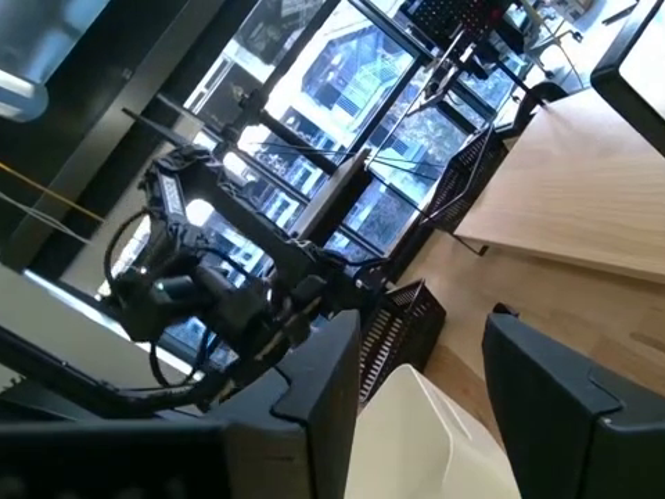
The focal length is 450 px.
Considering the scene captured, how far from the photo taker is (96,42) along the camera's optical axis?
2965mm

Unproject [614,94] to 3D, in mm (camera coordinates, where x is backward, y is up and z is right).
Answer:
(-122, 45, 82)

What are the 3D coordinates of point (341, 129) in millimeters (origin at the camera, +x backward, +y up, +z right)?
(-3425, 906, 77)

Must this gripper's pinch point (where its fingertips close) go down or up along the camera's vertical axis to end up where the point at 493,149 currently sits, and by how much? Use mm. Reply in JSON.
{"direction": "up", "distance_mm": 166}

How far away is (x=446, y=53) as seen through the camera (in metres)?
2.350

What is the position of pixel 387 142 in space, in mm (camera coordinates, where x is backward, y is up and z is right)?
(-3391, 812, 421)

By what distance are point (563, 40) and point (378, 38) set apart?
4.422 feet

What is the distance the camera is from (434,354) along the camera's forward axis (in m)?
0.495

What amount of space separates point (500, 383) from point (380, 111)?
3.511m

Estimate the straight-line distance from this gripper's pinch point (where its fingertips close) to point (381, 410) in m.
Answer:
0.273

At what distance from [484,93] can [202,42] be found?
79.08 inches

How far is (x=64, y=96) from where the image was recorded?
9.850ft

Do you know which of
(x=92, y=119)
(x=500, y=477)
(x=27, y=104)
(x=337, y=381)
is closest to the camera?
(x=337, y=381)

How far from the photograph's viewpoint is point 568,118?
1.488 ft

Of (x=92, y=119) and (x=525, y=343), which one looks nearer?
(x=525, y=343)

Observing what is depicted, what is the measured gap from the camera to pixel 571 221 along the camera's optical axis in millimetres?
338

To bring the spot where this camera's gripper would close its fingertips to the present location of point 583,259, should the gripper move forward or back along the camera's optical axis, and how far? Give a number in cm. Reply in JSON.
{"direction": "forward", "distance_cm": 19.1}

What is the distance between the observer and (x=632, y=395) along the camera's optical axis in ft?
0.199

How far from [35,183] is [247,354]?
317.7 centimetres

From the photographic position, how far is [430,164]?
134.93 inches

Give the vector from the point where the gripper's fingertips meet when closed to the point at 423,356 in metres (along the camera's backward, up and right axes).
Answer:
(-0.392, -0.102, 0.080)

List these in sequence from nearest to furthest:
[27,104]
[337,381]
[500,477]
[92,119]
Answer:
[337,381], [500,477], [27,104], [92,119]

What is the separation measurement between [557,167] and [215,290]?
0.387 m

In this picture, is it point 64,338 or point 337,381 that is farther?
point 64,338

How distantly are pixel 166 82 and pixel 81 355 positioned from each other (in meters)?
1.901

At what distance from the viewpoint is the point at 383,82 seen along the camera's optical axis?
3.390 meters

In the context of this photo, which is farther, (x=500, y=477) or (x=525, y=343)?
(x=500, y=477)
